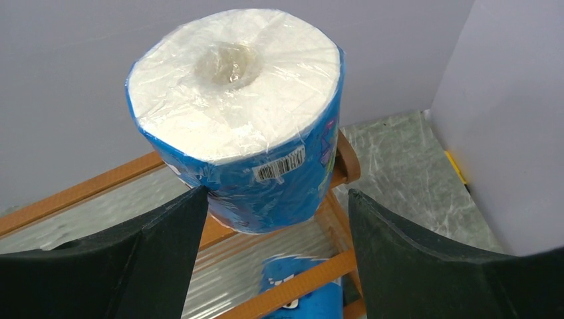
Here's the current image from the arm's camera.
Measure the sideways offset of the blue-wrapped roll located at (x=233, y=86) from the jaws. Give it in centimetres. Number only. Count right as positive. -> -1.9
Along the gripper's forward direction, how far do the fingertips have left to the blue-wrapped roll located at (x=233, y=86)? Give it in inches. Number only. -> 1.2
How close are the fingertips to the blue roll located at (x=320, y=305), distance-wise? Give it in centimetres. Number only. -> 23.3
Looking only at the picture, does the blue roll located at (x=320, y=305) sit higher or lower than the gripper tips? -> lower
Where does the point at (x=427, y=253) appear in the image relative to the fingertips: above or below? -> below
